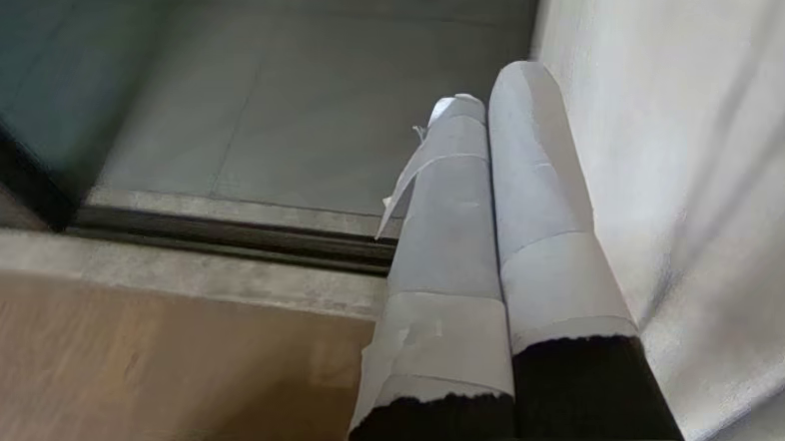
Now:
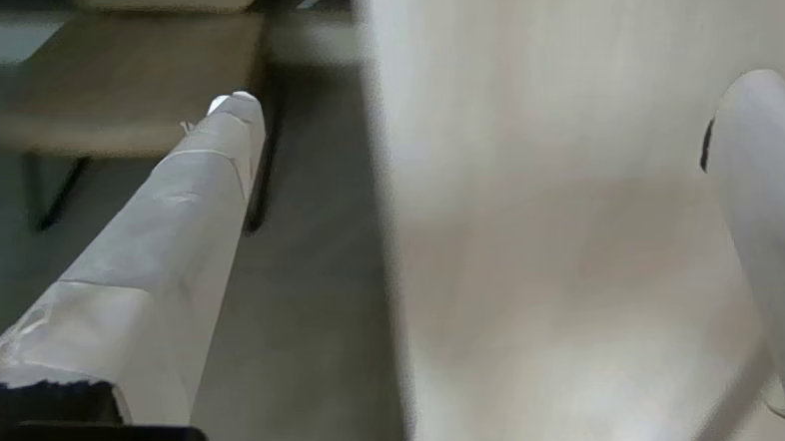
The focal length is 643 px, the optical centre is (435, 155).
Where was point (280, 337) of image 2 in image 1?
[397, 75]
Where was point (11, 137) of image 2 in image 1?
out of view
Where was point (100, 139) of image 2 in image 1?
out of view
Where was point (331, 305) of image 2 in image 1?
[449, 51]
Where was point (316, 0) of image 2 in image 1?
out of view
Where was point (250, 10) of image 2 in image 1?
out of view
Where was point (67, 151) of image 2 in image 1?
out of view
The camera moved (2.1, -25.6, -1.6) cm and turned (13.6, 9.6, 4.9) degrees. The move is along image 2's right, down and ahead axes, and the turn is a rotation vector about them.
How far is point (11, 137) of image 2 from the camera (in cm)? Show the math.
In image 1: out of view, so can't triangulate
Estimated depth ≈ 154.3 cm
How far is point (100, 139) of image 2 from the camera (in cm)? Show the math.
In image 1: out of view, so can't triangulate
Estimated depth ≈ 156.1 cm
